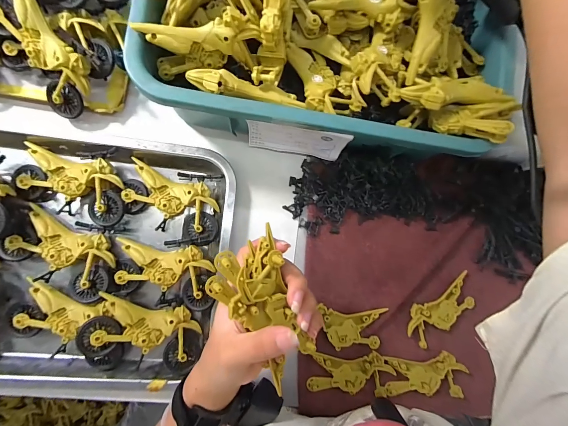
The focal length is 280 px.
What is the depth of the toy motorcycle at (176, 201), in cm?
31.9
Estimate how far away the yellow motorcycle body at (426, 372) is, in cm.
34.5
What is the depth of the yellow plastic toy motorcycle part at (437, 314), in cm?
35.4
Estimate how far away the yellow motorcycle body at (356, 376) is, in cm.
33.0
